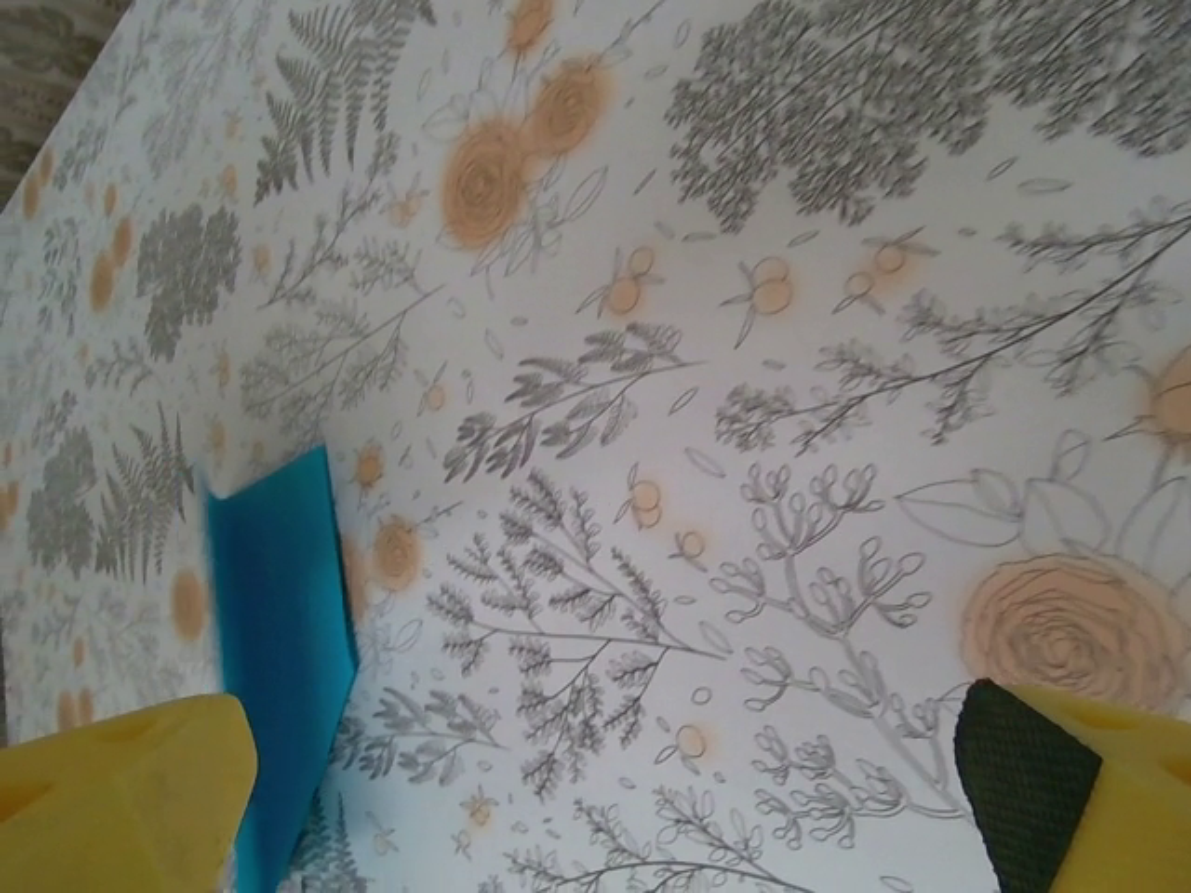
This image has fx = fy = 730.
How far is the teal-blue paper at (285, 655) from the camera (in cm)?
32.6
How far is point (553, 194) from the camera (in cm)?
23.6
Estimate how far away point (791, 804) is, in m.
0.184
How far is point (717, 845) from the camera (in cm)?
19.6
